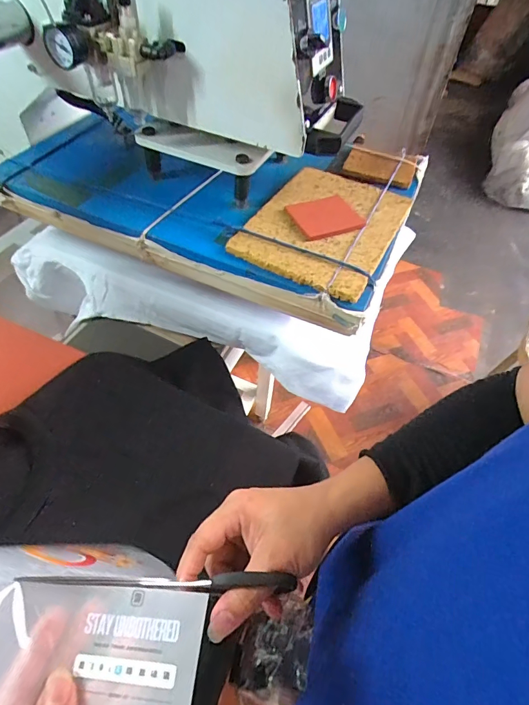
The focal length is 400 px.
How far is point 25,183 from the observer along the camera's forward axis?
59.6cm

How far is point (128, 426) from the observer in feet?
1.62

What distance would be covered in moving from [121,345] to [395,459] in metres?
0.62

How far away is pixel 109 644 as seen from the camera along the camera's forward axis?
0.24m

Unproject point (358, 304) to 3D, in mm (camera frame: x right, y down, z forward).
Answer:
(115, -59, 487)

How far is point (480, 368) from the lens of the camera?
1816 millimetres

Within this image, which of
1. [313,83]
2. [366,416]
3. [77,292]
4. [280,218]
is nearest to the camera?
[313,83]

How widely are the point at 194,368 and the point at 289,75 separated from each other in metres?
0.43

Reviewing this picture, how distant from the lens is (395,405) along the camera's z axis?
161.6 centimetres

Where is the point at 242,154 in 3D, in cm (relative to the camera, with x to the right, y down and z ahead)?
(-3.0, -27.6, 55.2)

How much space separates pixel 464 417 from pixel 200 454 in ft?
1.00

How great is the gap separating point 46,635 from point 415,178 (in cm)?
74.1

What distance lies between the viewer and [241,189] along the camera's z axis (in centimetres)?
59.1

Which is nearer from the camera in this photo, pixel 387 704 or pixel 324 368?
pixel 387 704

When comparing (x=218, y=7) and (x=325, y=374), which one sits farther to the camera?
(x=325, y=374)

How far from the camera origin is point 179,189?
59.3cm

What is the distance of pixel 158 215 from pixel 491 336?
1.83 meters

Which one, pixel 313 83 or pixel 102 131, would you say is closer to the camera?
pixel 313 83

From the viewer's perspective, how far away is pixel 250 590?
0.28m

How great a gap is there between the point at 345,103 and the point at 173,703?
673 mm

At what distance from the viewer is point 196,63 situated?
480 mm

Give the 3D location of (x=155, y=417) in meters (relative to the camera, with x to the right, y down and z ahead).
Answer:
(-0.139, 0.083, 0.505)

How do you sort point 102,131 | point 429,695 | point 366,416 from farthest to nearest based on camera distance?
point 366,416
point 102,131
point 429,695
